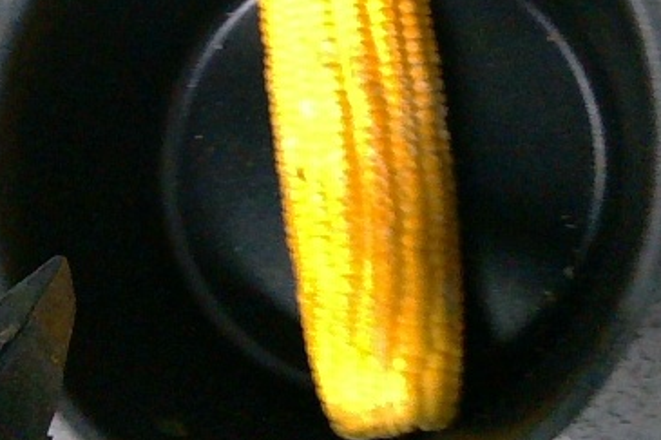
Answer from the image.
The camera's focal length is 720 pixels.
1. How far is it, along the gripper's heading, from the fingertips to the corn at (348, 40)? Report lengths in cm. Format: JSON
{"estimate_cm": 11}
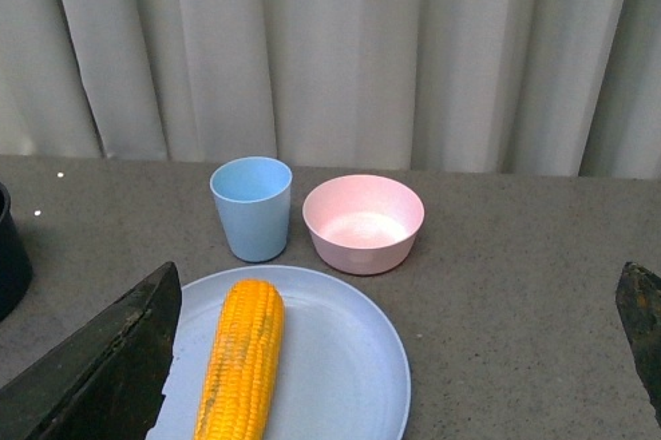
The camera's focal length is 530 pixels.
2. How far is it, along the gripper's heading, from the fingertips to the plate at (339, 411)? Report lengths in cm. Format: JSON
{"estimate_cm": 16}
